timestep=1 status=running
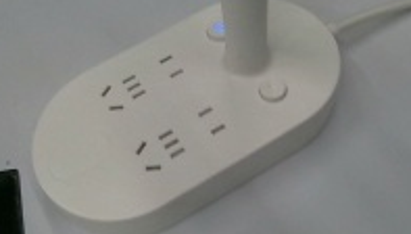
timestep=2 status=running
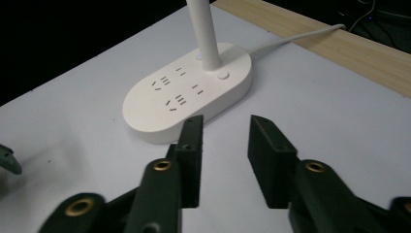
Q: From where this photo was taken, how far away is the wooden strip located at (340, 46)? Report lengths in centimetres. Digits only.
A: 32.3
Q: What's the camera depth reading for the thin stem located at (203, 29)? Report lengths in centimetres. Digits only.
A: 22.5
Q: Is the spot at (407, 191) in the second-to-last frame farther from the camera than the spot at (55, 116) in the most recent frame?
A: No.
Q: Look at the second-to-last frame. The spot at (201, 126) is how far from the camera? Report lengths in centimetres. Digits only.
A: 23.6
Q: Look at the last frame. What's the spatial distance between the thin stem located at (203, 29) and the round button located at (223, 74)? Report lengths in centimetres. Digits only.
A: 5.9
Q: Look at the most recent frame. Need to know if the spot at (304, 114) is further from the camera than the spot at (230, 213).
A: Yes.
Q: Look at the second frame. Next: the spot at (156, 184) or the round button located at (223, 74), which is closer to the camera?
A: spot at (156, 184)
